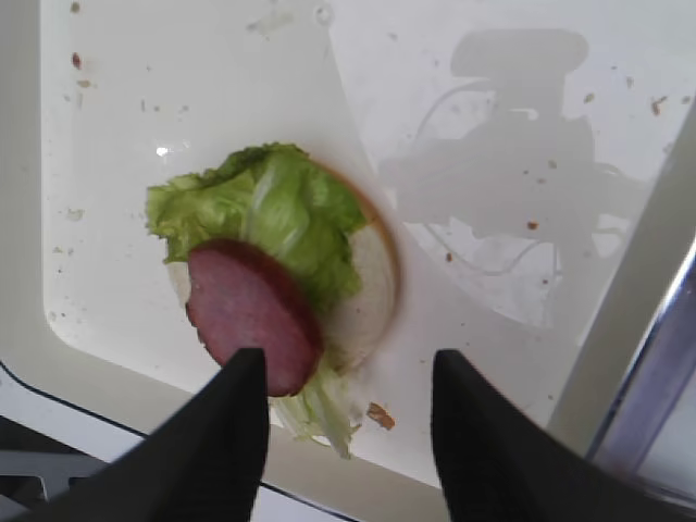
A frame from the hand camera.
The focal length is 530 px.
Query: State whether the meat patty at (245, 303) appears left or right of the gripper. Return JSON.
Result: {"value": "left"}
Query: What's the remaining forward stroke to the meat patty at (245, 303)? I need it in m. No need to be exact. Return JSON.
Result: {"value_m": 0.06}
